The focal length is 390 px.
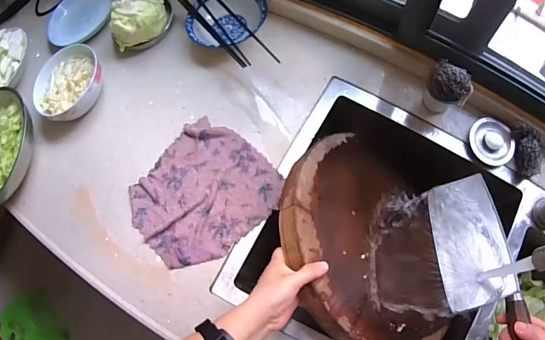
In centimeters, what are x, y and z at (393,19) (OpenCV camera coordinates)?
(18.8, -25.1, 57.9)

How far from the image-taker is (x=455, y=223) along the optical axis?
46.7cm

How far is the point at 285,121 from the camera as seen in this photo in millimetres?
647

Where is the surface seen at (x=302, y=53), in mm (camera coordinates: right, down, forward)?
(47, -206, 661)

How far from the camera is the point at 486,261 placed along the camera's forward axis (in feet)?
1.369

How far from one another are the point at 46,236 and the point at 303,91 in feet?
1.743

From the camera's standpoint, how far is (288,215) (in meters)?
0.506

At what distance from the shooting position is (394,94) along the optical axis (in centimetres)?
63.8

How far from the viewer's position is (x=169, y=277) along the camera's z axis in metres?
0.577

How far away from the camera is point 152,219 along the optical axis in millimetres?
603

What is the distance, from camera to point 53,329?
1359mm

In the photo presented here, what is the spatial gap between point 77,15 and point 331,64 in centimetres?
58.2

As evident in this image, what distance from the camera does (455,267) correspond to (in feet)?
1.423

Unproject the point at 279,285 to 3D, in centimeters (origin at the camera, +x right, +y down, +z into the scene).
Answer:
(0.6, 13.5, 44.1)

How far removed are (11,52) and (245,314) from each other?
0.723 meters
